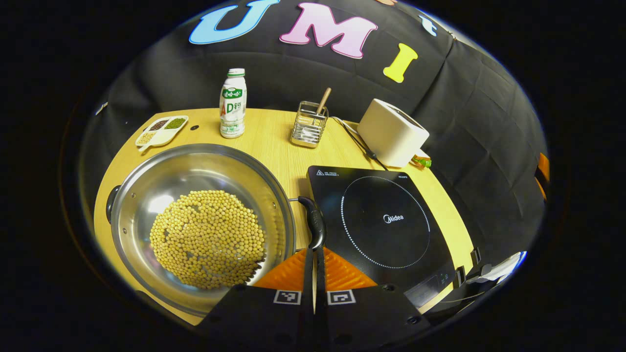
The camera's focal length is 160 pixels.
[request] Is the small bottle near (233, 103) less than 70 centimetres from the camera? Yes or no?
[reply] yes
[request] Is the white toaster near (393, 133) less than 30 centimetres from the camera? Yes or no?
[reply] no
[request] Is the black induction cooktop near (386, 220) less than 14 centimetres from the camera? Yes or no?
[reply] no
